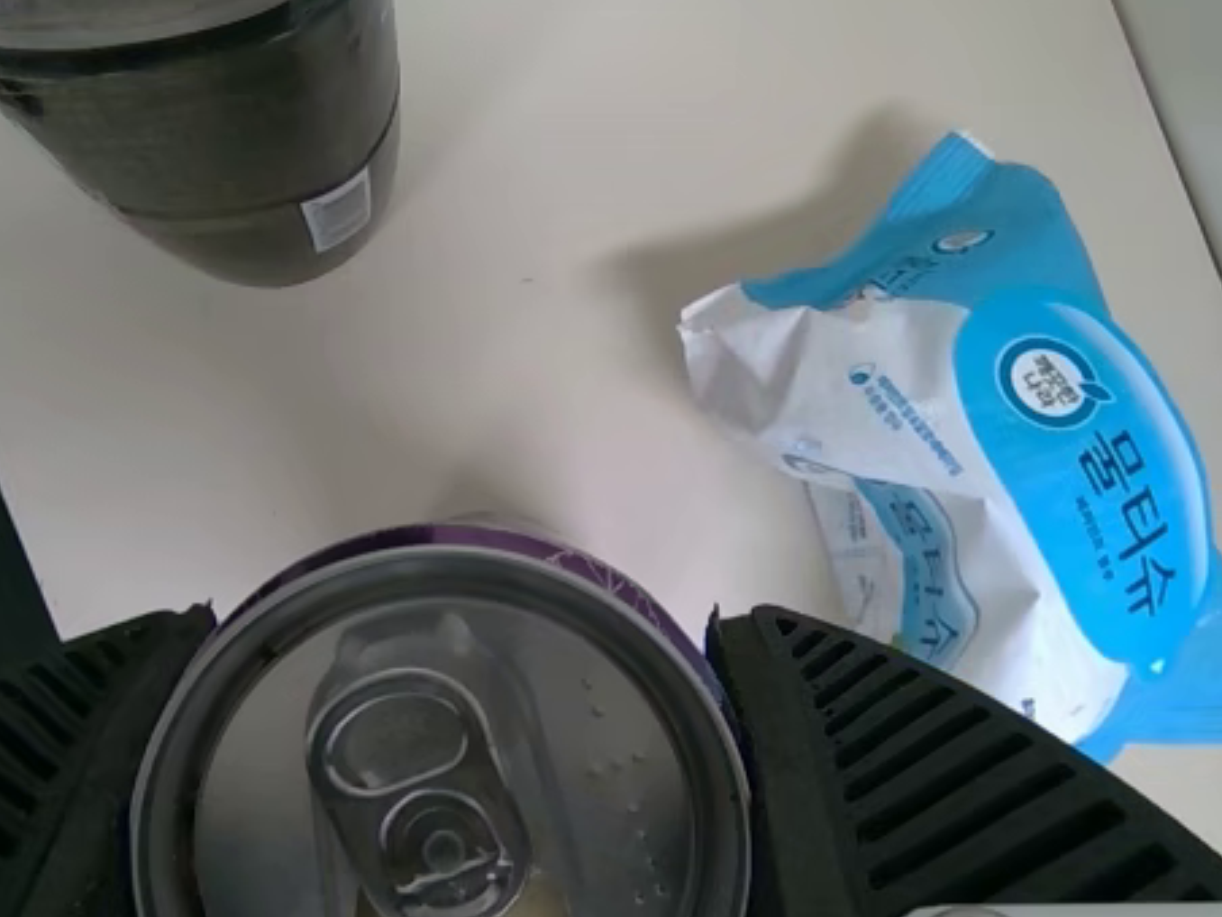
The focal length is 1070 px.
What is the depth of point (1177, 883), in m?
0.07
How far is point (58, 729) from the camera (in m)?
0.10
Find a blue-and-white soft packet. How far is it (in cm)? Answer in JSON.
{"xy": [1066, 463], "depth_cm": 19.5}
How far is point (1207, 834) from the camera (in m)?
0.27
